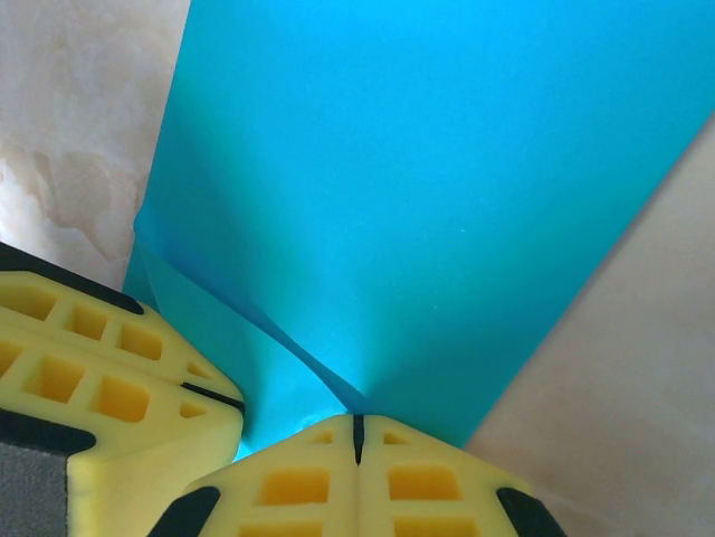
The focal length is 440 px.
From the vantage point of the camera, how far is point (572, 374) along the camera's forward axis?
73 mm

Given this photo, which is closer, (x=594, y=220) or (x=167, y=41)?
(x=594, y=220)

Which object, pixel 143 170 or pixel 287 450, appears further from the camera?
pixel 143 170

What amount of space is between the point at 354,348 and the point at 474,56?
5.9 cm

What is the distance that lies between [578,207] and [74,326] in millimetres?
105

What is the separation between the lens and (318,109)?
87 millimetres

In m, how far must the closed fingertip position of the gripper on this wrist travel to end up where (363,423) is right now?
0.011

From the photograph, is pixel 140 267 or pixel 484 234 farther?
pixel 140 267

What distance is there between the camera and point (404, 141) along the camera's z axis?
7.9 cm

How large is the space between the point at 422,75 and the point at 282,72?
1.20 inches

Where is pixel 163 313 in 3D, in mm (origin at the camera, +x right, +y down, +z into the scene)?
(-53, 11, 119)

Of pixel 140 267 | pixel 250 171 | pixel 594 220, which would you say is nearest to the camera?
pixel 594 220

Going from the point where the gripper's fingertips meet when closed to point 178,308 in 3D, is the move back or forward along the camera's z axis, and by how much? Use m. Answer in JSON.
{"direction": "forward", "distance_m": 0.023}

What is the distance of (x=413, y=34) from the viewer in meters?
0.075

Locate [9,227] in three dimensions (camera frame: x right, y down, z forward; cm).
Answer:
(-12.5, -1.6, 15.6)

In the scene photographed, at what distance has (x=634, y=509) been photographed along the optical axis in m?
0.072

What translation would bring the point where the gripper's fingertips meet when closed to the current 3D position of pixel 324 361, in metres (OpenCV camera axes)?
(-0.008, -0.016, 0.004)

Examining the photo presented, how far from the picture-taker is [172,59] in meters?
0.103

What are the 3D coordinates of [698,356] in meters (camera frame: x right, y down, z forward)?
(0.050, 0.012, 0.064)

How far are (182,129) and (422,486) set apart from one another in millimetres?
94

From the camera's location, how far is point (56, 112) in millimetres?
129

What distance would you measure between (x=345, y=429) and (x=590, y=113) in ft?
0.220

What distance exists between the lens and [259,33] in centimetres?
9.0

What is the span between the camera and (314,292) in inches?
3.76

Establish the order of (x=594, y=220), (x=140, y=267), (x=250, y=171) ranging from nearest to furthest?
(x=594, y=220), (x=250, y=171), (x=140, y=267)

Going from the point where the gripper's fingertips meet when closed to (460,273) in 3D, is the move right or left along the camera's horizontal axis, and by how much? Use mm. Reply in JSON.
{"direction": "right", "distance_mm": 18}

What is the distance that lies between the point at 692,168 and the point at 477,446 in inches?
2.29
